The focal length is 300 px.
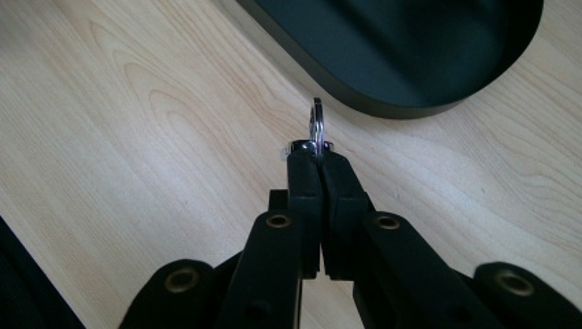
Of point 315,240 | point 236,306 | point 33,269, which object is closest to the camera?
point 236,306

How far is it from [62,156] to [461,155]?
28.0cm

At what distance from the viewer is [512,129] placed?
200 mm

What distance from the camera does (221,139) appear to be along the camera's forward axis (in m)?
0.209

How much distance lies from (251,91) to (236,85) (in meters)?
0.012

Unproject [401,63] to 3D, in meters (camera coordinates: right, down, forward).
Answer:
(0.077, -0.070, 0.208)

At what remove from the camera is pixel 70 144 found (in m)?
0.215

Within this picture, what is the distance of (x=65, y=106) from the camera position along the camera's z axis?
21.8 cm

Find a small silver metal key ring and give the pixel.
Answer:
[316, 124]

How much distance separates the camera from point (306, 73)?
21.1cm

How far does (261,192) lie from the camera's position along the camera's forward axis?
203 millimetres

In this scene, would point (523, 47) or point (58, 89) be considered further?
point (58, 89)

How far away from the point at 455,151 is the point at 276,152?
120mm

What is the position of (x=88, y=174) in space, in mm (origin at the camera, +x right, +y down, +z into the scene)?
(-144, 8, 211)

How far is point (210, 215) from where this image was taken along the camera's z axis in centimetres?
20.3

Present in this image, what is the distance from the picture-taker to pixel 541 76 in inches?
7.99

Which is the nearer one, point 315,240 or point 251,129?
point 315,240

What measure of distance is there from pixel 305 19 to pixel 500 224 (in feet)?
0.631
